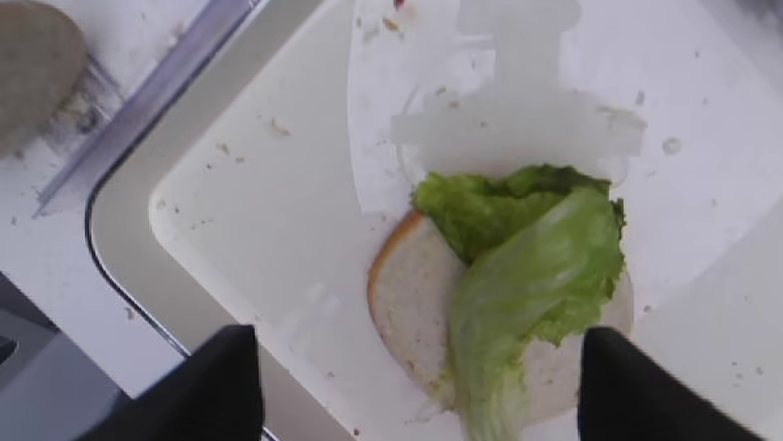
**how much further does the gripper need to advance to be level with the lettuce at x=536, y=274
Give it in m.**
0.070 m

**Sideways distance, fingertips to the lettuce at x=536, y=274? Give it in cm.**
right 3.5 cm

